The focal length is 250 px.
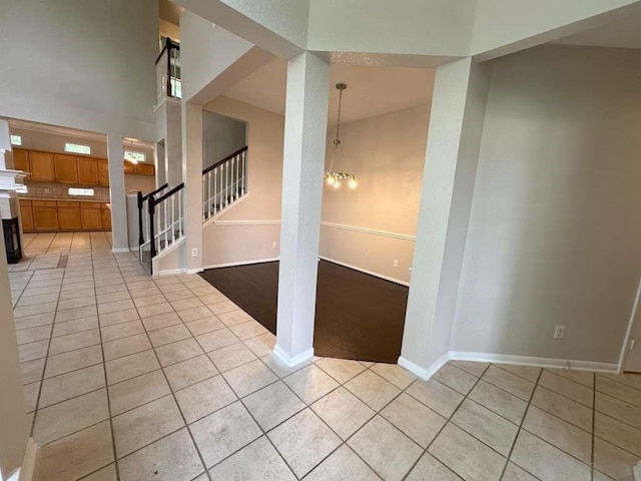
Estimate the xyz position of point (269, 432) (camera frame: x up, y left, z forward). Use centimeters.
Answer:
(-113, 30, 150)

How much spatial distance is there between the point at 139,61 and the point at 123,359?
21.2 ft

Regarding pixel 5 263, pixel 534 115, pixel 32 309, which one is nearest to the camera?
pixel 5 263

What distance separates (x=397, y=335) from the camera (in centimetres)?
268

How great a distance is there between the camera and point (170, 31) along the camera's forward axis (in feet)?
23.1

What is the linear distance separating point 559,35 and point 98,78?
717 cm

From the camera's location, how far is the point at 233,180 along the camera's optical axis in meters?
4.86

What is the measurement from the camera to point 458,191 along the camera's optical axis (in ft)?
6.21

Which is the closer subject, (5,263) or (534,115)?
(5,263)

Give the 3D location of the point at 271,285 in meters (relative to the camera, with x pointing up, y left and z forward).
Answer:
(-0.70, 0.76, 3.96)

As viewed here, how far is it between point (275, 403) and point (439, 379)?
1.31 meters

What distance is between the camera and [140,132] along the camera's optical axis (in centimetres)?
543

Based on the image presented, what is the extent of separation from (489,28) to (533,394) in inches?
103

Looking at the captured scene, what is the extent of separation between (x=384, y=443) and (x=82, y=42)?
7873 millimetres

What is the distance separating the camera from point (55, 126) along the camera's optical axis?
186 inches

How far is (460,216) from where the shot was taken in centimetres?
200

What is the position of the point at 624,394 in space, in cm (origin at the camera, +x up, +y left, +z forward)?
(-122, -241, 201)

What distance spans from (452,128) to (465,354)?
6.43 feet

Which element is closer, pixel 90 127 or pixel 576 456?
pixel 576 456

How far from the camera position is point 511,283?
2.21m

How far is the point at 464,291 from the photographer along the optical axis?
2260 mm

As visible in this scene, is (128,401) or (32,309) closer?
(128,401)

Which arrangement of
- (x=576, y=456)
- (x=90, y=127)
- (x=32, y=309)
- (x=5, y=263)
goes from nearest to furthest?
1. (x=5, y=263)
2. (x=576, y=456)
3. (x=32, y=309)
4. (x=90, y=127)
